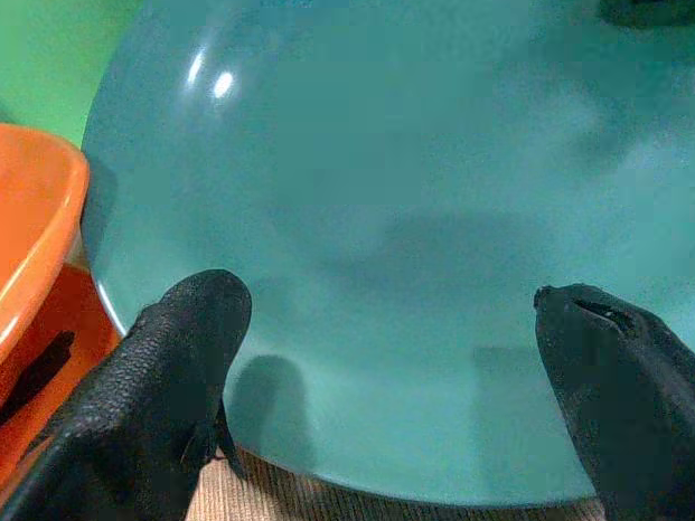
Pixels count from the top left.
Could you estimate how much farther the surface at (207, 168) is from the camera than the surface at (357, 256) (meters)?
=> 0.028m
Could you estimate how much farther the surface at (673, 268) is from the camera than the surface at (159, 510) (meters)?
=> 0.044m
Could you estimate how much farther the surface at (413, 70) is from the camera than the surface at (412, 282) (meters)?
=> 0.033m
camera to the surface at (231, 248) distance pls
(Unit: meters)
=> 0.146m
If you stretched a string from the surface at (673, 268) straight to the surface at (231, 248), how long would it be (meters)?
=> 0.122m
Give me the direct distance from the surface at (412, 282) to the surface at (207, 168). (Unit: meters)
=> 0.087m
